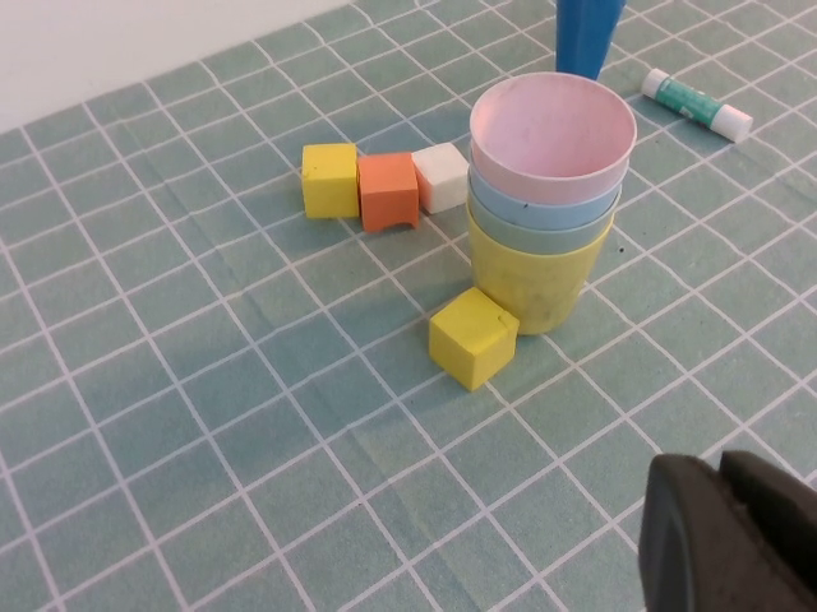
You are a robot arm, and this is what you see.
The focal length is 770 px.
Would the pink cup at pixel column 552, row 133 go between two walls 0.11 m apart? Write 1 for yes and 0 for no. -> 1
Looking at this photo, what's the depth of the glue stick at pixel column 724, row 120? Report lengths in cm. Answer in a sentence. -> Relative to the camera, the glue stick at pixel column 724, row 120 sits at a depth of 57.2 cm.
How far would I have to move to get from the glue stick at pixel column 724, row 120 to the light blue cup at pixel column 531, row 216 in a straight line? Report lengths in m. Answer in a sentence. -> distance from the glue stick at pixel column 724, row 120 to the light blue cup at pixel column 531, row 216 is roughly 0.281 m
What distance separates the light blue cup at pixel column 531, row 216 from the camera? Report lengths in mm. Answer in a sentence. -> In camera coordinates, the light blue cup at pixel column 531, row 216 has a depth of 372 mm.
